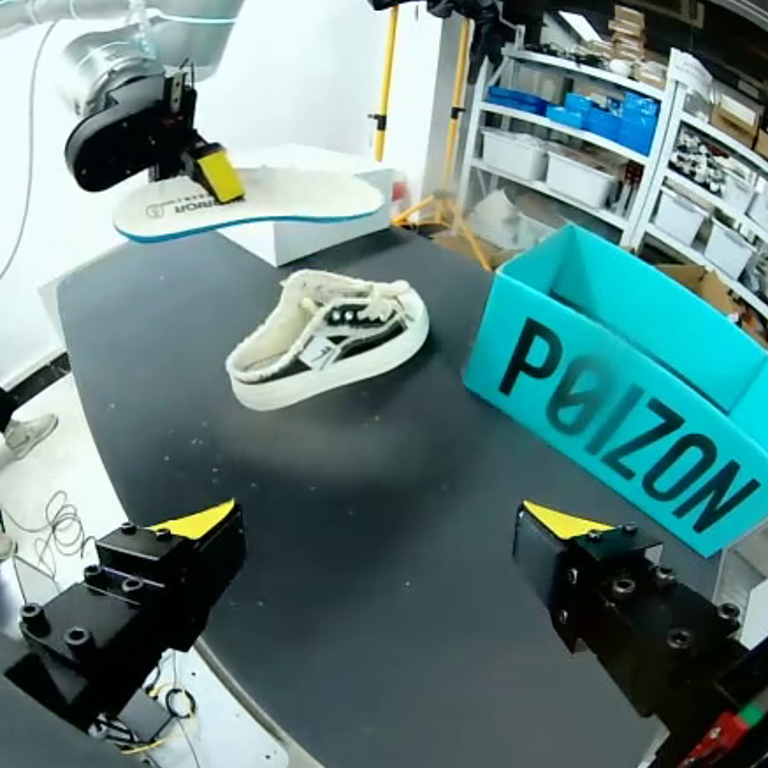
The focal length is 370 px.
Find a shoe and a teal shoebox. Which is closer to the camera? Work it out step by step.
Shoe: at (340, 331), depth ≈ 39.1 cm
Teal shoebox: at (610, 359), depth ≈ 28.9 cm
Depths: 28.9 < 39.1
Closer: teal shoebox
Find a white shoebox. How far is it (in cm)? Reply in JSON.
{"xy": [282, 243], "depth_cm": 58.8}
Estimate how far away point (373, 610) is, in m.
0.257
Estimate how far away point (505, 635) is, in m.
0.243
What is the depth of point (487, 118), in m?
2.045
